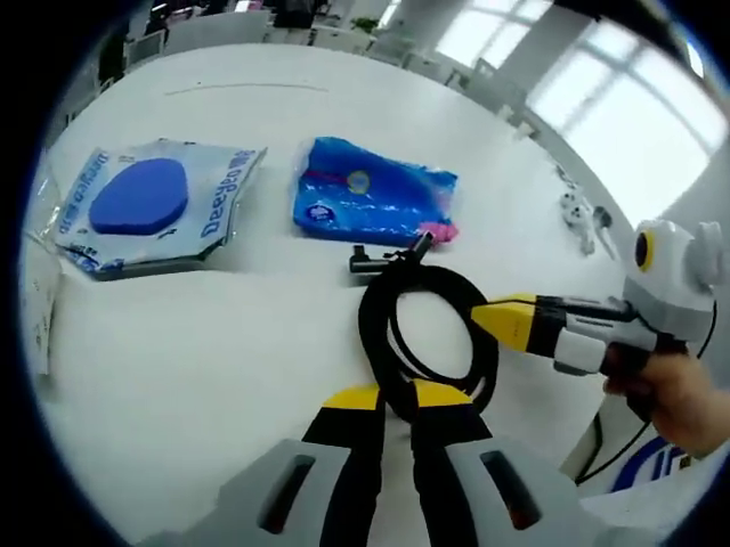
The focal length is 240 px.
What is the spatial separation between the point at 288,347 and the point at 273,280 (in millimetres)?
40

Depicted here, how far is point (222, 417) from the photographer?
0.271 feet

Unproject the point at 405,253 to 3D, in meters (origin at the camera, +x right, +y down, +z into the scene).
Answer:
(0.011, -0.017, 0.153)

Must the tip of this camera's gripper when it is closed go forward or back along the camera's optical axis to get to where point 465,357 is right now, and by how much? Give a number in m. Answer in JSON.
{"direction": "forward", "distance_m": 0.033}

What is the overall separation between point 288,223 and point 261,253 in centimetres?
3.0

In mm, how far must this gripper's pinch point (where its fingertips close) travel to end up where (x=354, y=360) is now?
18

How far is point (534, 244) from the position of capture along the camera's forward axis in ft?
0.964

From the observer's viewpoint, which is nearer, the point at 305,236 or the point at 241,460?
the point at 241,460

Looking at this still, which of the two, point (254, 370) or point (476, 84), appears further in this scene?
point (476, 84)

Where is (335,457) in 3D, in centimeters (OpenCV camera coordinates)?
(-1.6, 5.2, 5.6)

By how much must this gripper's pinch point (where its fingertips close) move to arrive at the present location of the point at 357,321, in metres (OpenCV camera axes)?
(-0.015, -0.026, 0.015)

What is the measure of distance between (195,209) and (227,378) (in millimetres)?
109

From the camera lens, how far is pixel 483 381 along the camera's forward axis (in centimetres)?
14.6

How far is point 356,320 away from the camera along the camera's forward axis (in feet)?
0.456

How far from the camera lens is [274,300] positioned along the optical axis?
124 mm

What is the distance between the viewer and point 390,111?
329 mm

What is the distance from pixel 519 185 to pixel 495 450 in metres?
0.481

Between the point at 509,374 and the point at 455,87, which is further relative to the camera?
the point at 455,87

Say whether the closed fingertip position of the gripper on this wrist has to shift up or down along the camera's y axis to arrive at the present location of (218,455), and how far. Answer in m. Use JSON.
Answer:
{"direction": "down", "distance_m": 0.034}

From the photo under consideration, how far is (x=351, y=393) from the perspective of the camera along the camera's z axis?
92 mm

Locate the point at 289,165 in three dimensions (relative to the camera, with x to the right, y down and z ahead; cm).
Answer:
(-8.5, -9.8, 17.8)

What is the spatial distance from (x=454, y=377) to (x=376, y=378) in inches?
2.27

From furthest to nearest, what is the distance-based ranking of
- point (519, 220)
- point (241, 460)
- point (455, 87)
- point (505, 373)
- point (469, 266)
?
point (455, 87) > point (519, 220) > point (469, 266) > point (505, 373) > point (241, 460)

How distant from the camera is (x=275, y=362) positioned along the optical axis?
10.8 cm

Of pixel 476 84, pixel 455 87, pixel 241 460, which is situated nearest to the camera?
pixel 241 460

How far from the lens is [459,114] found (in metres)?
0.516
